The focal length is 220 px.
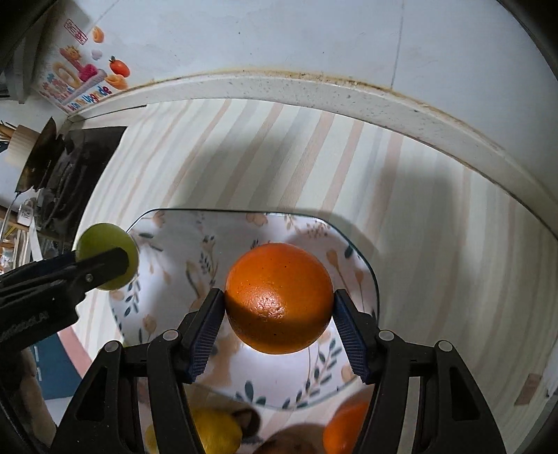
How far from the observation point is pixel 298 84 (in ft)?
0.625

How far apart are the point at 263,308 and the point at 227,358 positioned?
0.354 ft

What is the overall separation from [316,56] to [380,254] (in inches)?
7.79

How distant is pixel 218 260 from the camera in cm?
19.0

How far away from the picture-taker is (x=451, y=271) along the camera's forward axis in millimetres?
148

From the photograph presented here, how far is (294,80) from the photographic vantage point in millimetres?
186

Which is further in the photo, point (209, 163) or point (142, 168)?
point (142, 168)

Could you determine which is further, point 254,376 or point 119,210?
point 119,210

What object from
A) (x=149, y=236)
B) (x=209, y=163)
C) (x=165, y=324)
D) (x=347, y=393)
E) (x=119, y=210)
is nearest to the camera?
(x=347, y=393)

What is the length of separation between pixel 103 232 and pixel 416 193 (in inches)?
10.53

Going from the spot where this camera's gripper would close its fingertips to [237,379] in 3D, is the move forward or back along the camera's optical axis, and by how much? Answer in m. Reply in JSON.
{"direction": "forward", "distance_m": 0.022}

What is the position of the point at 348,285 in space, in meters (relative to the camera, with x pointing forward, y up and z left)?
(0.153, -0.035, -0.053)

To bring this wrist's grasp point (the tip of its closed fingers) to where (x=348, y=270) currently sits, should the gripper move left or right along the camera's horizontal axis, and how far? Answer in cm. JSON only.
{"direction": "right", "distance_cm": 5.1}

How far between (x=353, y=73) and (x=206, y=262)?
0.766 feet

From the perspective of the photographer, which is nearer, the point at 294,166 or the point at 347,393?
the point at 347,393

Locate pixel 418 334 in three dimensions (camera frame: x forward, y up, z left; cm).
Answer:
(14.3, -8.3, -12.1)

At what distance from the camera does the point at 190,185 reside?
0.228 m

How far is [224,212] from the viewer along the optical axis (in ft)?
0.582

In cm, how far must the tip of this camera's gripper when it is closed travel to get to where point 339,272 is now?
5.5

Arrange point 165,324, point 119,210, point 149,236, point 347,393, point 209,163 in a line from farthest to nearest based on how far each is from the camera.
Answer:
1. point 119,210
2. point 209,163
3. point 149,236
4. point 165,324
5. point 347,393

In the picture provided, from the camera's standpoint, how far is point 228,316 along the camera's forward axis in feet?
0.354

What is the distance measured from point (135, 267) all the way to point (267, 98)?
23.6 cm

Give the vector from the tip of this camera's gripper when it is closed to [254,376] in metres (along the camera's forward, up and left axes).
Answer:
(0.023, -0.079, 0.020)

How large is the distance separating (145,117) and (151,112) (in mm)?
15

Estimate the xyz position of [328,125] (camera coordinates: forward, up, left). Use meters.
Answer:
(0.208, 0.121, -0.056)

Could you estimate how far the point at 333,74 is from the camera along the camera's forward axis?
169 millimetres

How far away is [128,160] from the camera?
277 millimetres
